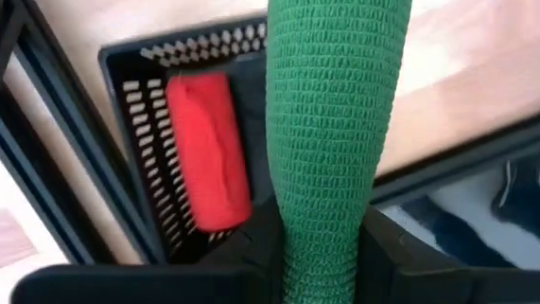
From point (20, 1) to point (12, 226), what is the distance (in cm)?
18.5

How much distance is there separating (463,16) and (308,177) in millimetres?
210

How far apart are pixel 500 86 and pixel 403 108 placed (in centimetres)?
7.2

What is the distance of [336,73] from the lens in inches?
2.59

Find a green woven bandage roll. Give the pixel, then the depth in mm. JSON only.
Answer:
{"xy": [337, 120], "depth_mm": 68}

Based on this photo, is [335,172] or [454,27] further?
[454,27]

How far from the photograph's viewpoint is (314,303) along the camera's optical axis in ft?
0.25

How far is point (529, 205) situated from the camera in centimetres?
24.4

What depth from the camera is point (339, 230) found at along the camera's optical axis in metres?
0.07

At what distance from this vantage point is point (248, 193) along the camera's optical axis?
22.9cm

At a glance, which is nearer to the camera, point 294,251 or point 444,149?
point 294,251

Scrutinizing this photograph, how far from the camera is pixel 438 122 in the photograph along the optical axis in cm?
23.2

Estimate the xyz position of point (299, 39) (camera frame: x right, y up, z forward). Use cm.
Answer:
(0.7, 2.5, 6.8)

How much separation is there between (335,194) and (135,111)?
0.527ft

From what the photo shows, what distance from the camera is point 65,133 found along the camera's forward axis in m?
0.23

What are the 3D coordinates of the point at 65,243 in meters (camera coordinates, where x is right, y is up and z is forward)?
(-0.166, -0.075, 0.251)

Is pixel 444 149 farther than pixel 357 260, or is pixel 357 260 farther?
pixel 444 149

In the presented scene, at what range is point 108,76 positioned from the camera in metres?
0.17
